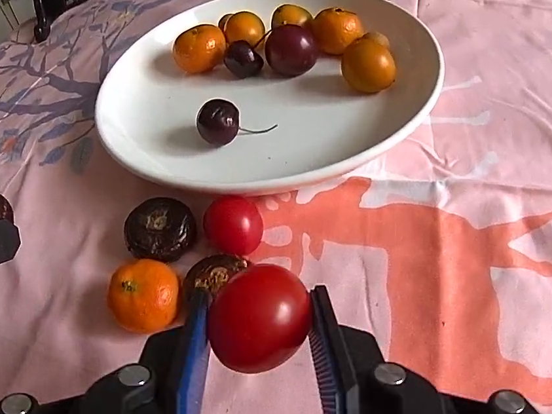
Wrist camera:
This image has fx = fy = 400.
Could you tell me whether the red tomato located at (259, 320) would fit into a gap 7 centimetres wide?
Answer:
Yes.
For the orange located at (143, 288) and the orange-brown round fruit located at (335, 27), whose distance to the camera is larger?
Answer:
The orange-brown round fruit.
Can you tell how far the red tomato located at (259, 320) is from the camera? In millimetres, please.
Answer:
Roughly 103 millimetres.
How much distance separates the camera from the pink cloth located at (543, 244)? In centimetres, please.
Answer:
Roughly 17.9 centimetres.
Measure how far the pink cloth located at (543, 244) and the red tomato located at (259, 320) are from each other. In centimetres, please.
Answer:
Roughly 17.0 centimetres.
